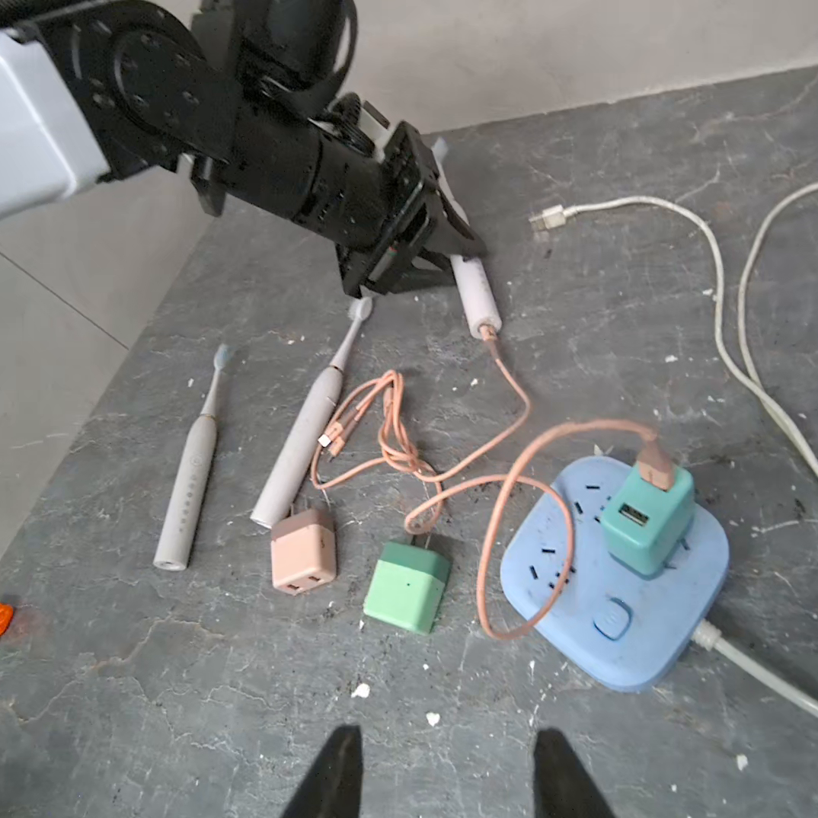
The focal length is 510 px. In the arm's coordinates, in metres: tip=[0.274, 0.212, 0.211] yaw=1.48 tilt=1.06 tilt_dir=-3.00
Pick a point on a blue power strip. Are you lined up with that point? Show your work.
Blue power strip: at (619, 634)
Where the gripper would land, going straight down: (606, 779)
Error right in the picture ≈ 0.019 m
Error up in the picture ≈ 0.055 m
Picture right, in the arm's axes = (cos(yaw), sin(yaw)) = (cos(1.48), sin(1.48)) = (0.091, 0.996)
Picture up, in the arm's axes = (-sin(yaw), cos(yaw)) = (-0.996, 0.091)
Move = error right * picture right + error up * picture up = 0.019 * (0.091, 0.996) + 0.055 * (-0.996, 0.091) = (-0.053, 0.024) m
Target = tip + move = (0.274, 0.212) + (-0.053, 0.024) = (0.221, 0.236) m
Distance to move = sqrt((-0.053)^2 + 0.024^2) = 0.058 m
Lined up (within 0.02 m)? 0.058 >= 0.02, so no
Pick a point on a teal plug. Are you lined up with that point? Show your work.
Teal plug: at (645, 514)
Where the gripper would land, going straight down: (606, 779)
Error right in the picture ≈ 0.041 m
Error up in the picture ≈ 0.090 m
Picture right, in the arm's axes = (cos(yaw), sin(yaw)) = (cos(1.48), sin(1.48)) = (0.091, 0.996)
Picture up, in the arm's axes = (-sin(yaw), cos(yaw)) = (-0.996, 0.091)
Move = error right * picture right + error up * picture up = 0.041 * (0.091, 0.996) + 0.090 * (-0.996, 0.091) = (-0.086, 0.049) m
Target = tip + move = (0.274, 0.212) + (-0.086, 0.049) = (0.188, 0.261) m
Distance to move = sqrt((-0.086)^2 + 0.049^2) = 0.099 m
Lined up (within 0.02 m)? 0.099 >= 0.02, so no
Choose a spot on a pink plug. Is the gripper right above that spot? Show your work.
Pink plug: at (304, 549)
Where the gripper would land, going straight down: (606, 779)
Error right in the picture ≈ -0.177 m
Error up in the picture ≈ 0.125 m
Picture right, in the arm's axes = (cos(yaw), sin(yaw)) = (cos(1.48), sin(1.48)) = (0.091, 0.996)
Picture up, in the arm's axes = (-sin(yaw), cos(yaw)) = (-0.996, 0.091)
Move = error right * picture right + error up * picture up = -0.177 * (0.091, 0.996) + 0.125 * (-0.996, 0.091) = (-0.141, -0.165) m
Target = tip + move = (0.274, 0.212) + (-0.141, -0.165) = (0.133, 0.047) m
Distance to move = sqrt((-0.141)^2 + (-0.165)^2) = 0.217 m
Lined up (within 0.02 m)? 0.217 >= 0.02, so no
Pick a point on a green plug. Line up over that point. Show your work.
Green plug: at (408, 586)
Where the gripper would land, going straight down: (606, 779)
Error right in the picture ≈ -0.098 m
Error up in the picture ≈ 0.093 m
Picture right, in the arm's axes = (cos(yaw), sin(yaw)) = (cos(1.48), sin(1.48)) = (0.091, 0.996)
Picture up, in the arm's axes = (-sin(yaw), cos(yaw)) = (-0.996, 0.091)
Move = error right * picture right + error up * picture up = -0.098 * (0.091, 0.996) + 0.093 * (-0.996, 0.091) = (-0.102, -0.089) m
Target = tip + move = (0.274, 0.212) + (-0.102, -0.089) = (0.172, 0.123) m
Distance to move = sqrt((-0.102)^2 + (-0.089)^2) = 0.135 m
Lined up before moving (within 0.02 m)? 0.135 >= 0.02, so no
